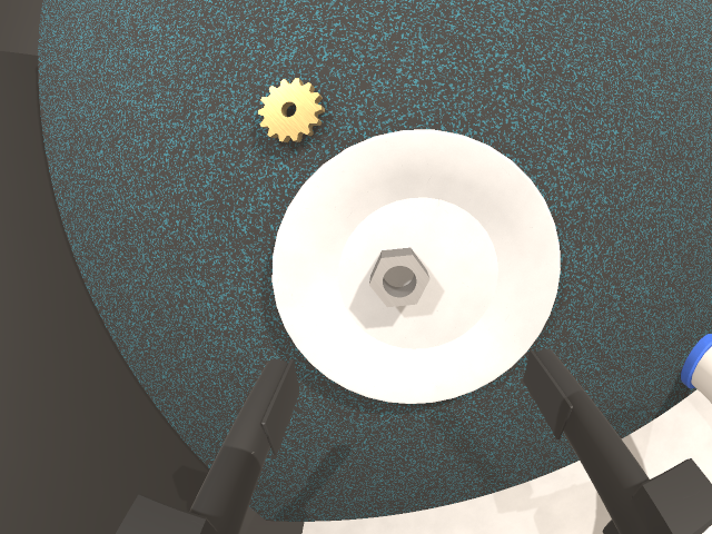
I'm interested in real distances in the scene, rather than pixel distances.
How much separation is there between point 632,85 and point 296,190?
0.320m

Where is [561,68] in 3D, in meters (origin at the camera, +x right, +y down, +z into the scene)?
(0.162, -0.164, 0.177)

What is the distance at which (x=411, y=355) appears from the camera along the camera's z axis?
26.3 centimetres

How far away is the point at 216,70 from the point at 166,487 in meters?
0.615

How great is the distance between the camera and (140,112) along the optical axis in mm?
220

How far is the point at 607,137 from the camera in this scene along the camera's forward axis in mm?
189

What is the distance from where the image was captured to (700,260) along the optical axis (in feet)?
0.672

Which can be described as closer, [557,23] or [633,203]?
[557,23]

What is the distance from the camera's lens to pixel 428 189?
0.712 ft

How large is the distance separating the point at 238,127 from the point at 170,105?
7.8 centimetres

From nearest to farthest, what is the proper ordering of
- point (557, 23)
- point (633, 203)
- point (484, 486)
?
point (557, 23), point (633, 203), point (484, 486)

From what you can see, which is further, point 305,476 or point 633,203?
point 305,476

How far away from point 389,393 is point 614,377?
277 millimetres

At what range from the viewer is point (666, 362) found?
251 mm

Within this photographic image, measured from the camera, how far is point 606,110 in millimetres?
181

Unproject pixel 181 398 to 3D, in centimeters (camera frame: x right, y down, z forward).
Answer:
(-22.0, 16.1, 32.3)

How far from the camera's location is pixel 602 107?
0.181 meters
